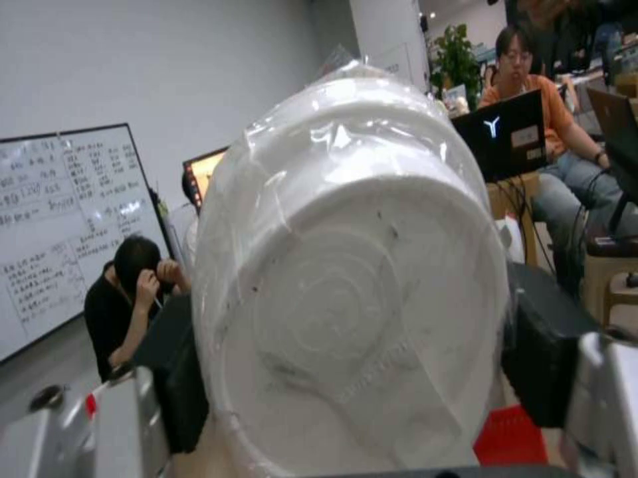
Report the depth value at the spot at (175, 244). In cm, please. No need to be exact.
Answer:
288 centimeters
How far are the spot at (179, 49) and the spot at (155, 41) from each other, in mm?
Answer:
277 millimeters
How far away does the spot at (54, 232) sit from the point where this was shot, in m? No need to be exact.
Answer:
2.09 meters
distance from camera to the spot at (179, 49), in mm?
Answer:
3229 millimeters
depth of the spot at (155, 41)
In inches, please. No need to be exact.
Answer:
118 inches
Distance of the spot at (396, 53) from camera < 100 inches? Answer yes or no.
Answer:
No
